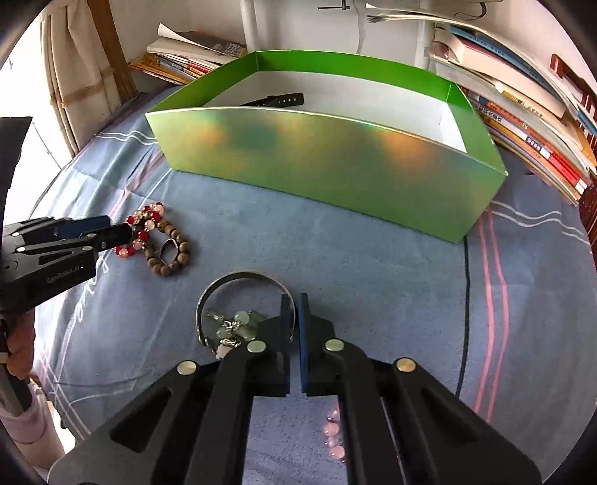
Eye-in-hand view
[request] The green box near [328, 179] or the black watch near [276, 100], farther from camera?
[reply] black watch
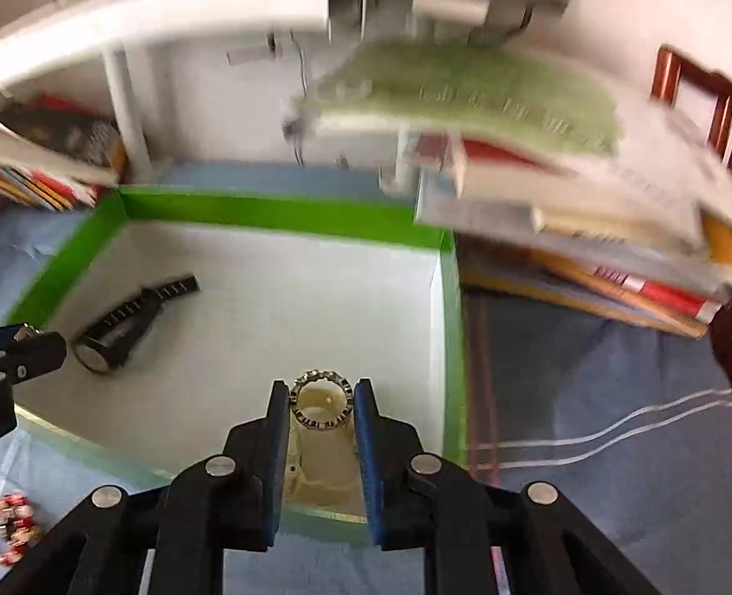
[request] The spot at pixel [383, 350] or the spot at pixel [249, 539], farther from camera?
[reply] spot at pixel [383, 350]
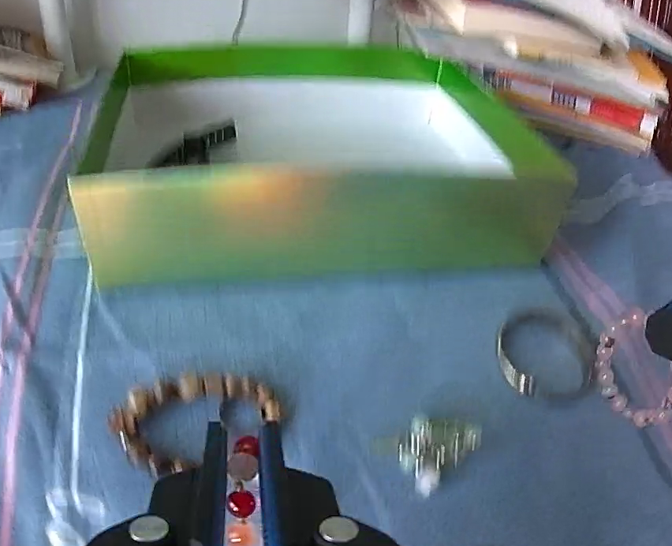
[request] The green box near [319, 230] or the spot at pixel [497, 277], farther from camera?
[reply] spot at pixel [497, 277]
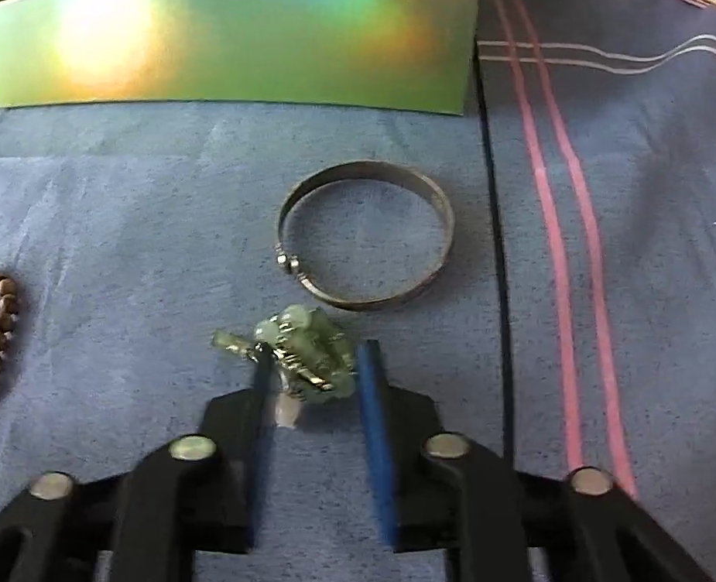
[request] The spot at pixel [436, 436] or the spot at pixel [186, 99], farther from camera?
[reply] spot at pixel [186, 99]
